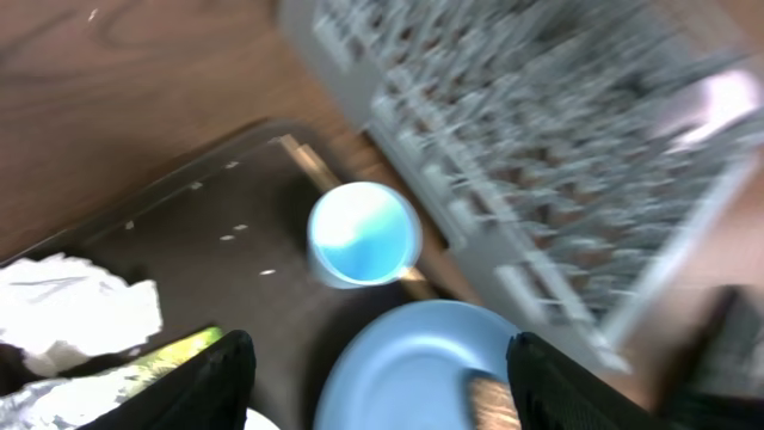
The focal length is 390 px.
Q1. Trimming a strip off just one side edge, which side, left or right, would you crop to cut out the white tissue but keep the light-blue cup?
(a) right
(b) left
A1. (b) left

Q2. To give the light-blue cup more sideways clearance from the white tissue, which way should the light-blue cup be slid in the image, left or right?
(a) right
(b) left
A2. (a) right

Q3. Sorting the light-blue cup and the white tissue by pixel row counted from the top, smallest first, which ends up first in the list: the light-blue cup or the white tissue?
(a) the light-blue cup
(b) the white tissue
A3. (a) the light-blue cup

